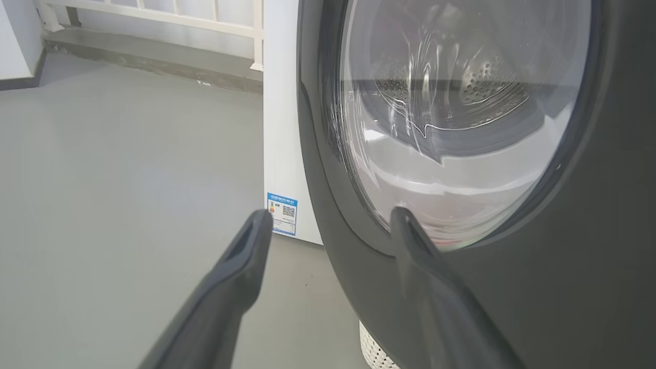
The estimated depth of the spot at pixel [322, 272] from the camera is 594 millimeters.
Measured from the camera, the spot at pixel [259, 318] is 503 millimeters away.
Seen from the camera, the spot at pixel [262, 368] lies at a depth of 449 millimeters.
